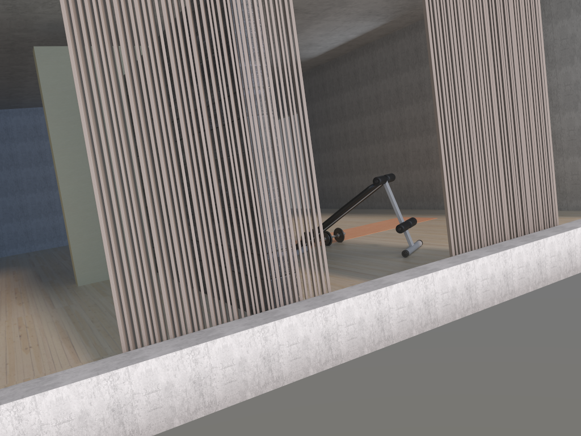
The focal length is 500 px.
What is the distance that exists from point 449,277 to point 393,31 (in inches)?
230

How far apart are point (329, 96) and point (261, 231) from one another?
741cm

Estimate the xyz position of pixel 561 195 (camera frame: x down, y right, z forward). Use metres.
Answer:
(-0.26, 3.16, 5.87)

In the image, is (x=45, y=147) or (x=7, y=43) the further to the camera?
(x=45, y=147)

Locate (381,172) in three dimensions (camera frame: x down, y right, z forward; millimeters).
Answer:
(-767, 1549, 8561)

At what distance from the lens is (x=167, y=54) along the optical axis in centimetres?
399

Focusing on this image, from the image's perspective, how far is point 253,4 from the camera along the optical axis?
2461 millimetres

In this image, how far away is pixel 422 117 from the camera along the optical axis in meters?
7.54

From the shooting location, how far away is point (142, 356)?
208cm

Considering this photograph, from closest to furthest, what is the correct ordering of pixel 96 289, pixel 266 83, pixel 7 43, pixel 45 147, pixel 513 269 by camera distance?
pixel 266 83
pixel 513 269
pixel 96 289
pixel 7 43
pixel 45 147

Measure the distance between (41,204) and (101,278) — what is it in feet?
17.5

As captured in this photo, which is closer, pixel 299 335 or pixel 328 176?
pixel 299 335

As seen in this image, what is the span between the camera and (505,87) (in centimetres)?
336

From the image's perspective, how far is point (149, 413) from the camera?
204cm

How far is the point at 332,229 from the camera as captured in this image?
23.2 ft

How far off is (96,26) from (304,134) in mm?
1081

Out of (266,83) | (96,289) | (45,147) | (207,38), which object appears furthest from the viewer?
(45,147)

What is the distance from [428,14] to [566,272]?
6.35 feet

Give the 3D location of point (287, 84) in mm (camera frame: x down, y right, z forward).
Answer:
(-678, -16, 2552)

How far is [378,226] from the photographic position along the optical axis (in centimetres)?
671

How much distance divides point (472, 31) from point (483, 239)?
1.34 meters

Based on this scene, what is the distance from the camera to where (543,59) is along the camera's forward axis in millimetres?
3565

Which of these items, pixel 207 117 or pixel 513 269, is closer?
pixel 207 117
